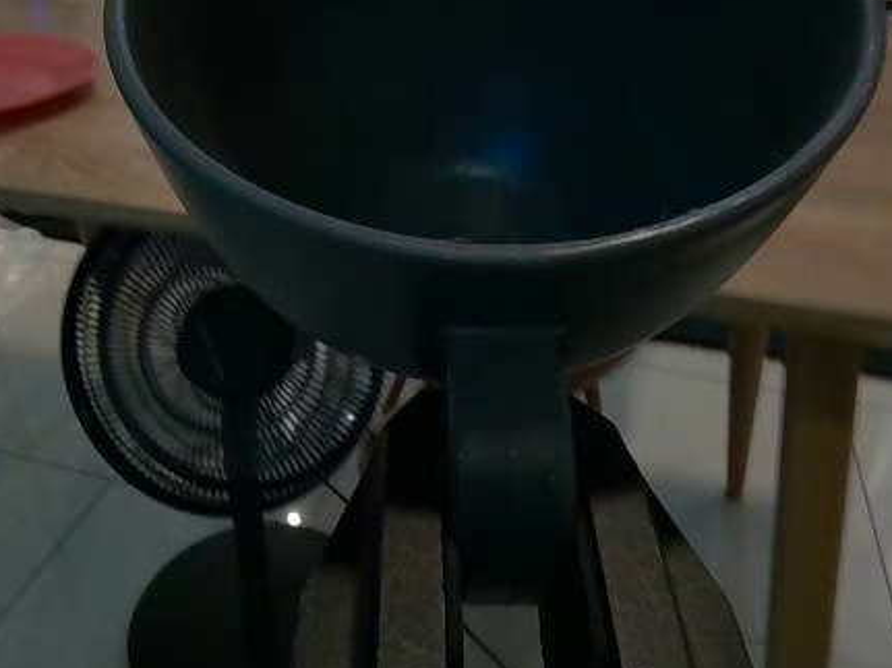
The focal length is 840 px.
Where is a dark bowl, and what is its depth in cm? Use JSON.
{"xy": [495, 65], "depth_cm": 15.3}
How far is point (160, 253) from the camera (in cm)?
78.3
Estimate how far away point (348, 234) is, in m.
0.076
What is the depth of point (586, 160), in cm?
14.9
